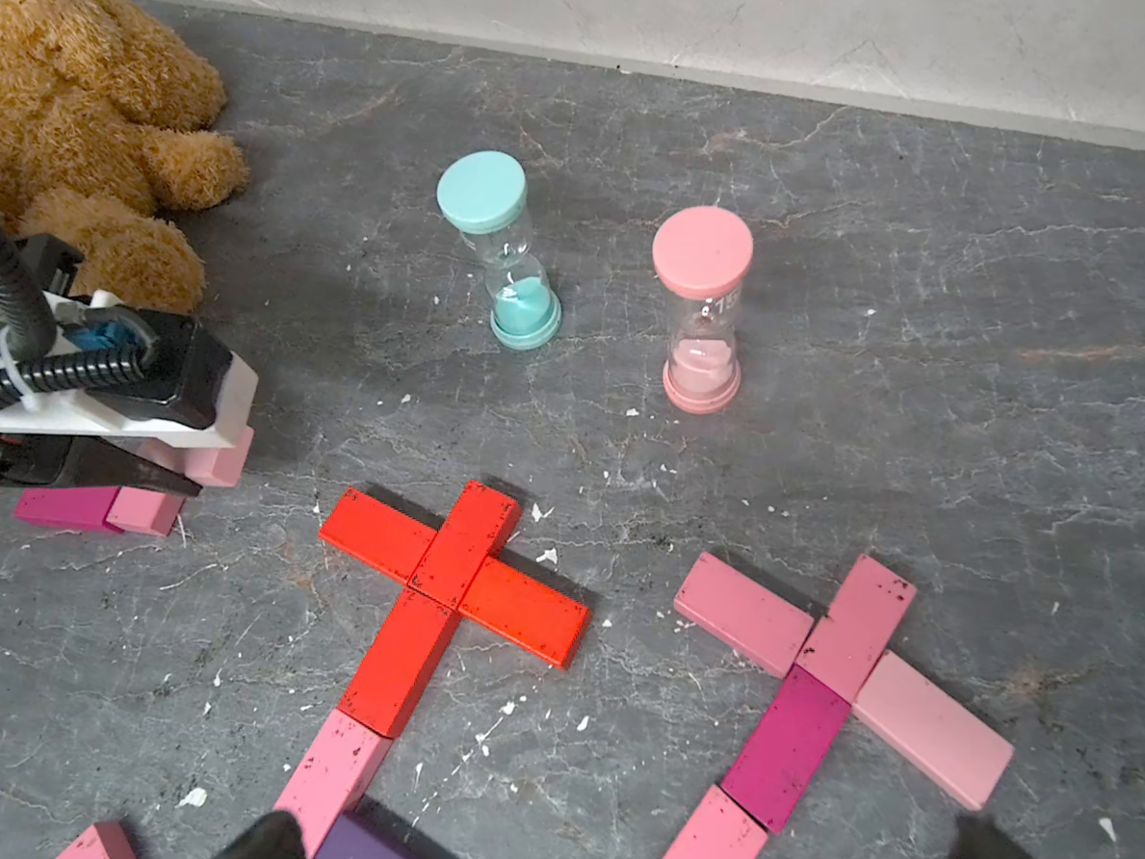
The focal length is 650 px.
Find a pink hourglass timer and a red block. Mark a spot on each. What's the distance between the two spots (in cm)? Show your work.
Pink hourglass timer: at (703, 240), depth: about 28.4 cm
Red block: at (421, 625), depth: about 31.4 cm
Offset across the image: about 21.1 cm
Depth offset = 31.4 - 28.4 = 3.0 cm
Straight-line distance = sqrt(offset across the image^2 + depth offset^2) = sqrt(21.1^2 + 3.0^2) = 21.3 cm
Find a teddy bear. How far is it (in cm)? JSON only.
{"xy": [67, 119], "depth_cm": 42.8}
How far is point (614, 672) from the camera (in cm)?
31.0
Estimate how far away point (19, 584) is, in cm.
36.3
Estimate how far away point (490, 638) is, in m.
0.322
